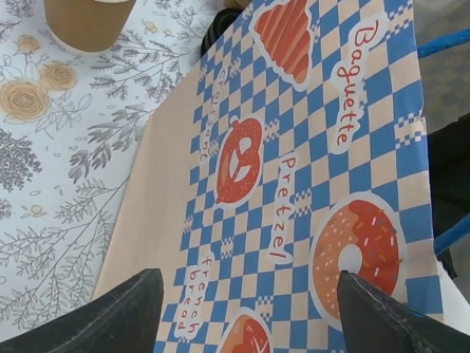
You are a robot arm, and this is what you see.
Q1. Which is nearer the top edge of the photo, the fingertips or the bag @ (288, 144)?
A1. The bag @ (288, 144).

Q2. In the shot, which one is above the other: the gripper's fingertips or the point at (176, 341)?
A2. The gripper's fingertips.

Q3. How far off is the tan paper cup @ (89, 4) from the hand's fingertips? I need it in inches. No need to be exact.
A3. 12 in.

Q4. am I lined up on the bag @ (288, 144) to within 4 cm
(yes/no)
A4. Yes.

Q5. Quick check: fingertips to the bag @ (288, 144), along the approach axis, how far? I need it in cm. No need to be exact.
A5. 8 cm.

